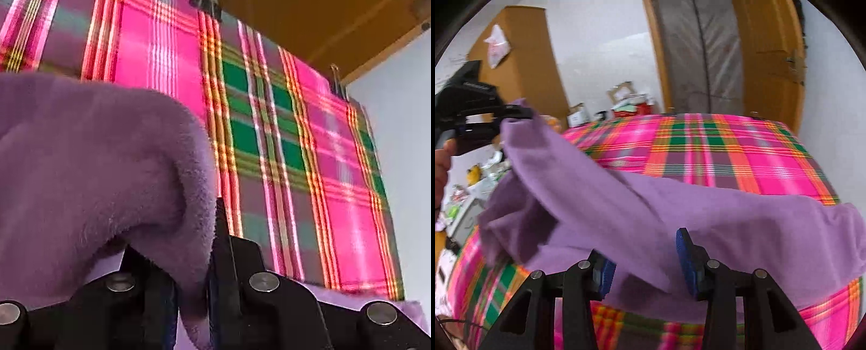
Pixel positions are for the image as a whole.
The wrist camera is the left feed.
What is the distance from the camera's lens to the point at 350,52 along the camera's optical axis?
1.000 m

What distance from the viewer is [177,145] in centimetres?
9.4

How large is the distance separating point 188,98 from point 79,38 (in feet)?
0.383

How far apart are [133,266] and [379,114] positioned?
1.249 meters

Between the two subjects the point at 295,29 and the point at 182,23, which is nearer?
the point at 182,23

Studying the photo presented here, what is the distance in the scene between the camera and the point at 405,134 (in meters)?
1.087

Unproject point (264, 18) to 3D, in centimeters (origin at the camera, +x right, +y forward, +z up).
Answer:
(20.2, 139.1, 61.5)

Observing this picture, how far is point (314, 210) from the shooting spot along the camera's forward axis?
1.354 ft

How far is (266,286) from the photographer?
8.1 cm

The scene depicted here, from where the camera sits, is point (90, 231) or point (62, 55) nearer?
point (90, 231)

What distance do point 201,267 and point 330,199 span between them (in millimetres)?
379

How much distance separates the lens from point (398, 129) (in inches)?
43.70

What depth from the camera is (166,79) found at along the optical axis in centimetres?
34.1

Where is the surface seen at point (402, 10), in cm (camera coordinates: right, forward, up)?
(52.1, 86.1, 42.3)

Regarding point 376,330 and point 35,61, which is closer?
point 376,330

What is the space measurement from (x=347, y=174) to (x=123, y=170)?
1.459ft

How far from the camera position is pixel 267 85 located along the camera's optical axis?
44.7cm
